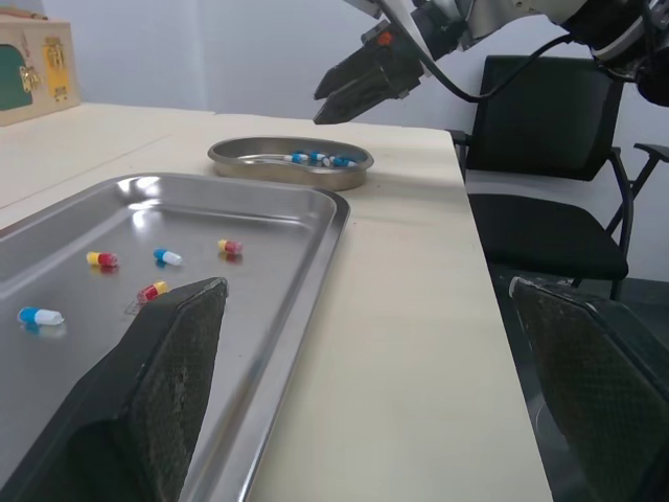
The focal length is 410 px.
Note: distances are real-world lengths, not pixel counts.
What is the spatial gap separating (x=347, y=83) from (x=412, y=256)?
0.18 m

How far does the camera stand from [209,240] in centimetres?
31.1

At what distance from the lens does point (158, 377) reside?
6.4 centimetres

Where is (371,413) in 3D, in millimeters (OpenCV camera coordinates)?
(15, 70, 179)

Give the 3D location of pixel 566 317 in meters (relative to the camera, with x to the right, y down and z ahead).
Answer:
(0.045, 0.013, 0.081)

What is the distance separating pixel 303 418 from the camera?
17.5 cm

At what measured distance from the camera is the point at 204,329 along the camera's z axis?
86mm

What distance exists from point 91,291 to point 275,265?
0.11m

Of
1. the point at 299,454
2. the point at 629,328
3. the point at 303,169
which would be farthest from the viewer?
the point at 303,169

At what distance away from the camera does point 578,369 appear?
3.01 inches

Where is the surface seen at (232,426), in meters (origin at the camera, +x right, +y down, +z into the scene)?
(-0.042, 0.069, 0.164)

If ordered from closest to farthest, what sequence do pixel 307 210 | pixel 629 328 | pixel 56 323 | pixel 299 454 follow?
pixel 629 328, pixel 299 454, pixel 56 323, pixel 307 210

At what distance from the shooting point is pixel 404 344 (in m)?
0.22

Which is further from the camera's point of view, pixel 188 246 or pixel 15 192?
pixel 15 192

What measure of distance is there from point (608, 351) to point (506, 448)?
4.69 inches

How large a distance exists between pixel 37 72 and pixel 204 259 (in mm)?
562

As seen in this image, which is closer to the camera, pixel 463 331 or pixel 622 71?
pixel 463 331

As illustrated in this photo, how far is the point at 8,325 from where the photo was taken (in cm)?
21.7

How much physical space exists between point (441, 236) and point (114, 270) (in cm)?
24.2

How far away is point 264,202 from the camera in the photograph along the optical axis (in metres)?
0.34

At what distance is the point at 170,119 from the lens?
66.2 centimetres

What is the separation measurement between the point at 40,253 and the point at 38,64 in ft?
1.69
